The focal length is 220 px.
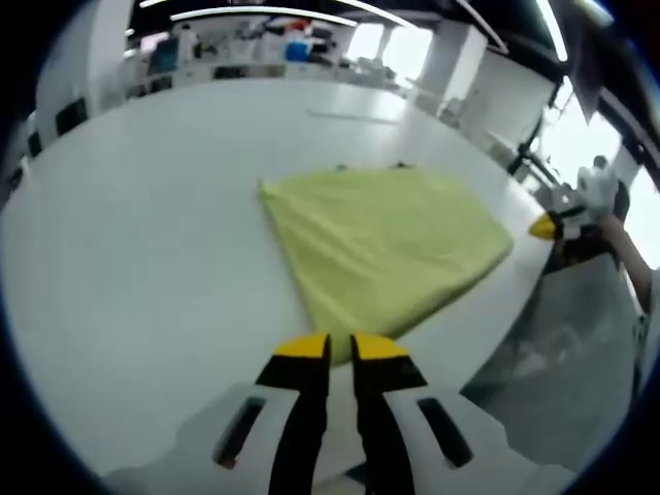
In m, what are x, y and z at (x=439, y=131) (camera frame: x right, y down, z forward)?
(0.390, -0.427, 0.706)

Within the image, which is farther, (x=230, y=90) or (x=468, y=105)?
(x=468, y=105)

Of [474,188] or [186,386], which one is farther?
[474,188]

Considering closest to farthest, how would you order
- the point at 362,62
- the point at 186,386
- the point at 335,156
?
the point at 186,386 → the point at 335,156 → the point at 362,62

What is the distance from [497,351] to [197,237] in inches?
13.22

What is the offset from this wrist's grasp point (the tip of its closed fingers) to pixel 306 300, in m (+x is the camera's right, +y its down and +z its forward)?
(-0.023, -0.004, 0.046)

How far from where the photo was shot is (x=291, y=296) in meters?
0.17

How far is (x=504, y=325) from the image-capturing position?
19.5cm

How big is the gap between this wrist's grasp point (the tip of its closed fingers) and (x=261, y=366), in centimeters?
6.4

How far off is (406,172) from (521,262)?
0.869 feet

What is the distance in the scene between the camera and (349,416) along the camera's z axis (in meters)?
0.12

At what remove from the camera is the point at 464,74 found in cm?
277.1

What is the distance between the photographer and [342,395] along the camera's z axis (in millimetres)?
128

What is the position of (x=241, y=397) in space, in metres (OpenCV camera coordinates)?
(-0.031, 0.050, 0.053)

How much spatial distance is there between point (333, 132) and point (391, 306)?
1.223ft

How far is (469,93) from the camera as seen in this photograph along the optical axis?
10.326ft

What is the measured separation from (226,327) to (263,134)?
339 mm

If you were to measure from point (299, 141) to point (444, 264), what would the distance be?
0.30 meters

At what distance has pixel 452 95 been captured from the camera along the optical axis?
3122 mm

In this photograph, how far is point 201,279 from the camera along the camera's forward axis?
0.523 ft

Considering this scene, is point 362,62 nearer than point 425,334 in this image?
No

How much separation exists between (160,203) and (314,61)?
2.55 metres

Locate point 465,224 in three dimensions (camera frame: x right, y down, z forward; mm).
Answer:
(196, -28, 299)

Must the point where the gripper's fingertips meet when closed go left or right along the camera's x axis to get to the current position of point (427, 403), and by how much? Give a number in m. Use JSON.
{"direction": "right", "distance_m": 0.033}

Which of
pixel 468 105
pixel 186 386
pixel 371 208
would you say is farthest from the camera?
pixel 468 105

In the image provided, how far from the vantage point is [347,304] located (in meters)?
0.17

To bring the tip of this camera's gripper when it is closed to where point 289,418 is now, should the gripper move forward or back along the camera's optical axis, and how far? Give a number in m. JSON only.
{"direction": "back", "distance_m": 0.076}
